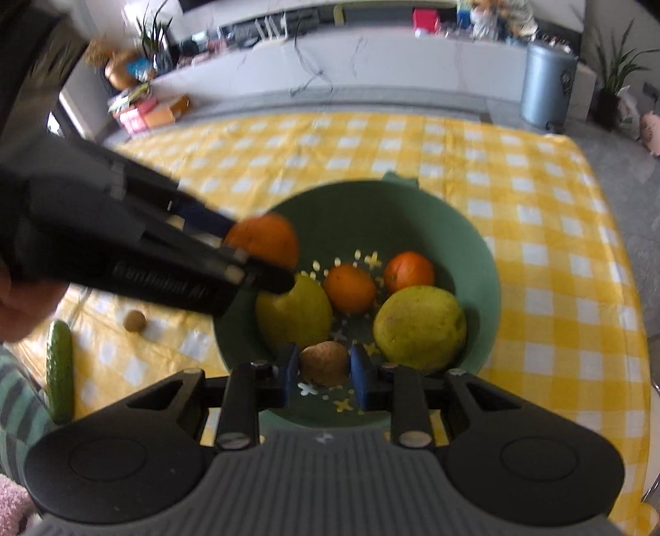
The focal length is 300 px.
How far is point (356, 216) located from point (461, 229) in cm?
9.5

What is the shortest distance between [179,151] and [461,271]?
55.9 centimetres

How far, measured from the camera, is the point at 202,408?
80mm

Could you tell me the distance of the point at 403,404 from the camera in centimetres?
7.3

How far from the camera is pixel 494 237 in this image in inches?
11.44

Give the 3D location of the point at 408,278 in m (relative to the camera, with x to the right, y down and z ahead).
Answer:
(0.066, 0.001, 0.239)

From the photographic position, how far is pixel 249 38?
1511 millimetres

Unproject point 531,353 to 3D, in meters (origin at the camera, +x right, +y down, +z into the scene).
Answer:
(0.178, 0.066, 0.218)

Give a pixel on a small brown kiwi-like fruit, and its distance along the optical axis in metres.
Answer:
(324, 363), 0.134 metres

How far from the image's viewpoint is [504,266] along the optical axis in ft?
0.88

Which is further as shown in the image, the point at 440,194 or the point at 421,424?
the point at 440,194

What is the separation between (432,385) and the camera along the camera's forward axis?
0.09 m

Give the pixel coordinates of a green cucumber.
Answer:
[60,373]

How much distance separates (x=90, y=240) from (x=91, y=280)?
1.3cm

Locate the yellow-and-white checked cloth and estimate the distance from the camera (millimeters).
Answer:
(536, 231), 284 millimeters

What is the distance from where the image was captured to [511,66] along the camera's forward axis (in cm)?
105.5

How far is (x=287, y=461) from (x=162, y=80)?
2.45 meters

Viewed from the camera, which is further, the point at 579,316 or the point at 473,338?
the point at 579,316

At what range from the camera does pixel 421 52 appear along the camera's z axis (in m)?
1.19

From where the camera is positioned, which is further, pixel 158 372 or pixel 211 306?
pixel 158 372

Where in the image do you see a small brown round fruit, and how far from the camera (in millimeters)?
(134, 320), 293 millimeters
